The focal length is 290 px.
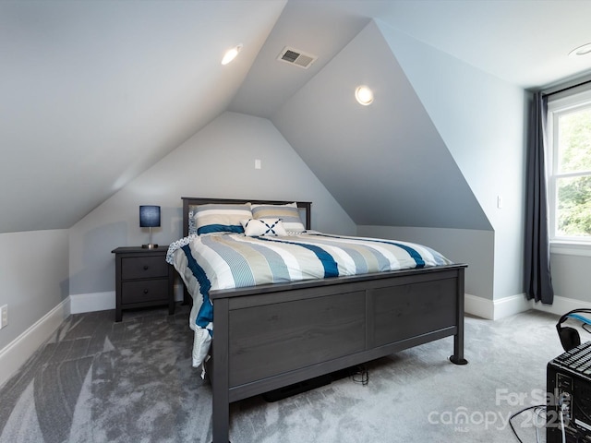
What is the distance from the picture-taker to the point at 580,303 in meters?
2.69

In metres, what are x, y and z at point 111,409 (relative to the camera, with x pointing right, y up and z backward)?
(-0.91, -0.92, -1.41)

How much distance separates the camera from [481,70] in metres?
2.47

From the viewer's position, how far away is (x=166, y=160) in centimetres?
321

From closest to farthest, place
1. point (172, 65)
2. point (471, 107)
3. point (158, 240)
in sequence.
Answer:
point (172, 65) < point (471, 107) < point (158, 240)

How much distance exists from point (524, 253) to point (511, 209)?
1.70 ft

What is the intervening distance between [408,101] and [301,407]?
2.29m

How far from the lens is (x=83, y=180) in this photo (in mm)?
1937

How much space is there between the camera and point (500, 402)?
1.50 m

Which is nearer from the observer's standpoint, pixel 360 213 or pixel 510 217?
pixel 510 217

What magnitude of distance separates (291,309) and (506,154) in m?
2.79

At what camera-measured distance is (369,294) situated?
158 centimetres

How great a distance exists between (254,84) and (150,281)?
7.12ft

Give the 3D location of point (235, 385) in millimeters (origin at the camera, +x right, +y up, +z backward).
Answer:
(-253, -695, -1214)

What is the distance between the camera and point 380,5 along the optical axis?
1.79 metres

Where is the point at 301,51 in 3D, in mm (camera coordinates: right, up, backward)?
(49, 1377, -2312)

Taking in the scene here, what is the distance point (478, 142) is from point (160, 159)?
3.20 meters

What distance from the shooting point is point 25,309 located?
194cm

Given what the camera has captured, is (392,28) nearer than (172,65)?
No

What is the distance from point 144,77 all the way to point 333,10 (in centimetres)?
128

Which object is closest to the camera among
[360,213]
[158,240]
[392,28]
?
[392,28]

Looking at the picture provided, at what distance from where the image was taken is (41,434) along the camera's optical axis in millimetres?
1238

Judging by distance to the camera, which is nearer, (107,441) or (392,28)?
(107,441)
